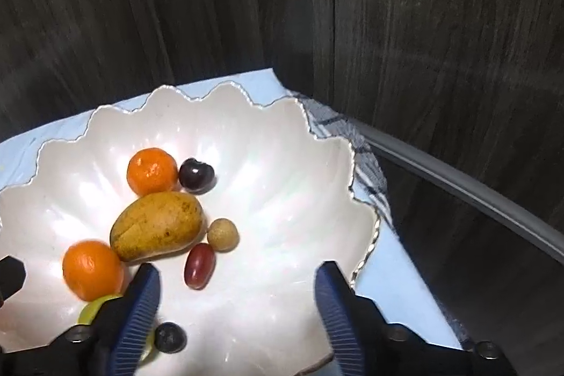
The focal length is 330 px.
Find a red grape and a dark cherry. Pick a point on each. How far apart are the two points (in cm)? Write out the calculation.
Red grape: pixel (200, 266), depth: about 21.7 cm
Dark cherry: pixel (196, 175), depth: about 26.9 cm
Gap in the image plane: about 6.2 cm
Depth gap = 26.9 - 21.7 = 5.2 cm
Straight-line distance = sqrt(gap in the image plane^2 + depth gap^2) = sqrt(6.2^2 + 5.2^2) = 8.1 cm
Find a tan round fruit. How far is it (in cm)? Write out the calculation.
Position in the image: (223, 235)
Edges: (213, 221), (231, 250)
Span in the image = sqrt((231 - 213)^2 + (250 - 221)^2) = 34 px
True span: about 2.4 cm
Depth = focal length * true span / span in the image = 330 * 2.4 / 34 = 23.3 cm
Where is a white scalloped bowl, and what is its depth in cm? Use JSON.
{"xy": [286, 188], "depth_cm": 25.0}
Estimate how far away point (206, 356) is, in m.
0.186
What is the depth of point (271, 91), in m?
0.362
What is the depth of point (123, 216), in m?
0.237
